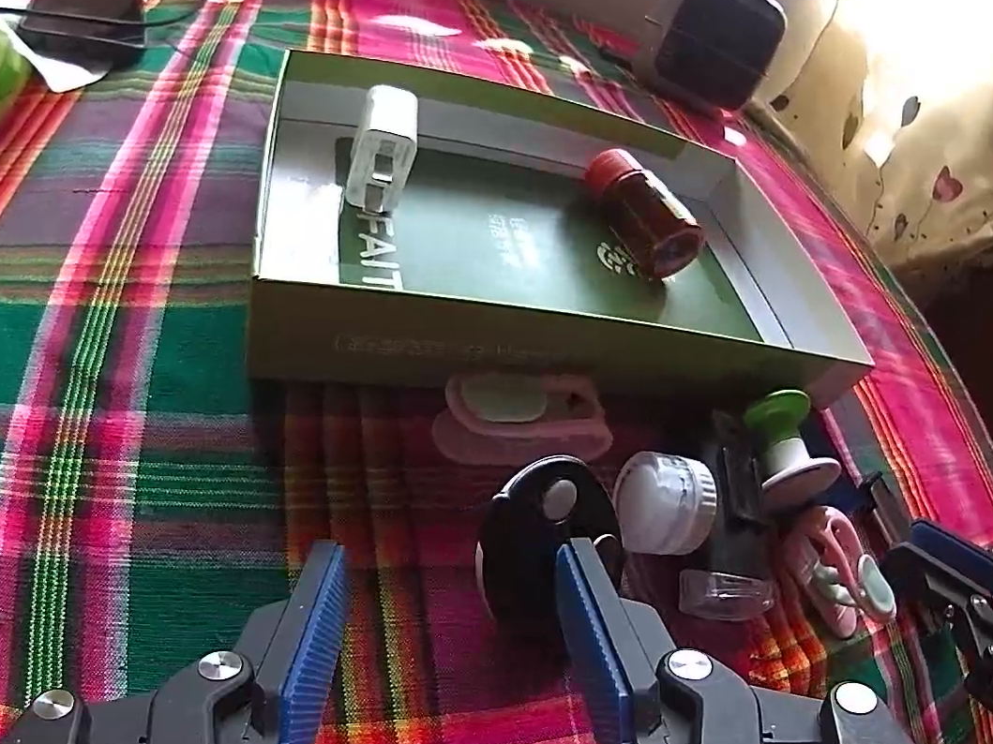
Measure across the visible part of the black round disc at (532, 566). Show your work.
Actual size ≈ 3.8 cm
Opposite edges: (493, 615), (600, 483)
Apparent size = √((600 - 493)² + (615 - 483)²) = 170 px
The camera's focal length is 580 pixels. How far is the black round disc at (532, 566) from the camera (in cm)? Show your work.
Distance = focal length · actual size / apparent size = 580 · 3.8 / 170 = 13.0 cm
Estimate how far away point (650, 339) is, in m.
0.157
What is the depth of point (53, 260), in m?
0.151
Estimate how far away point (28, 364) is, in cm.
13.0
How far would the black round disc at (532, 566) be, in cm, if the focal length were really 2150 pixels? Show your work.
Distance = focal length · actual size / apparent size = 2150 · 3.8 / 170 = 48.1 cm
